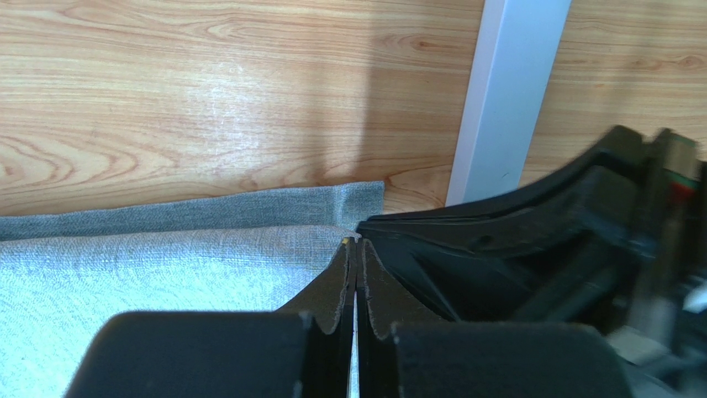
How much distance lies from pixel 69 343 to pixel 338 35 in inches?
8.77

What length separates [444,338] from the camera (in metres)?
0.032

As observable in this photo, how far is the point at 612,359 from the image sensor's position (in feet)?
0.102

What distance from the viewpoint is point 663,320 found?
7.4cm

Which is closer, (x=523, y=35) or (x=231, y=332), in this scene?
(x=231, y=332)

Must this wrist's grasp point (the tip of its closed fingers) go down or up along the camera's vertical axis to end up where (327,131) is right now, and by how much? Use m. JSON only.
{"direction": "up", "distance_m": 0.054}

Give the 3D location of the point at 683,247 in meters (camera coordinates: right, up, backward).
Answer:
(0.077, -0.011, -0.084)

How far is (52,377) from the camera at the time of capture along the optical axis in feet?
0.703

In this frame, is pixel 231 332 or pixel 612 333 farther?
pixel 612 333

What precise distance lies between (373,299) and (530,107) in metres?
0.128

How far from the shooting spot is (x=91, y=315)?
0.628ft

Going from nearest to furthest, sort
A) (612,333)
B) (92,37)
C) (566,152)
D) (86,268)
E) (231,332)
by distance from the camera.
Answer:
(231,332)
(612,333)
(92,37)
(86,268)
(566,152)

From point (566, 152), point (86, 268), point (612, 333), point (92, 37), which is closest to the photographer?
point (612, 333)

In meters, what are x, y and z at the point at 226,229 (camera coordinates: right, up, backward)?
(-0.070, -0.014, -0.188)

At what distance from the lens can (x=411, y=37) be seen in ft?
0.533

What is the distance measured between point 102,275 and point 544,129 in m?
0.242

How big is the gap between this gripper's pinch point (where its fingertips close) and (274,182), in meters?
0.064

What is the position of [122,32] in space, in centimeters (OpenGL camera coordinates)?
(-9.8, 7.0, -14.7)

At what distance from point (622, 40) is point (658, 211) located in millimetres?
135

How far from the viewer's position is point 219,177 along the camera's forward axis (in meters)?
0.181

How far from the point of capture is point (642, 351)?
7.5 cm

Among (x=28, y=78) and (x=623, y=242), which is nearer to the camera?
(x=623, y=242)

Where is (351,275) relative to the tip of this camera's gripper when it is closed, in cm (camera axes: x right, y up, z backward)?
(-0.1, -0.2, 4.6)

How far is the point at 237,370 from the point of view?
0.099 ft

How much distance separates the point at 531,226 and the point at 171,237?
0.166 m

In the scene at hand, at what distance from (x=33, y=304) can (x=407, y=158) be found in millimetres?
210

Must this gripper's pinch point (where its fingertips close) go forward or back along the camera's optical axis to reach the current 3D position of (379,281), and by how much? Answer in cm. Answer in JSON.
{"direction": "back", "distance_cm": 5.1}
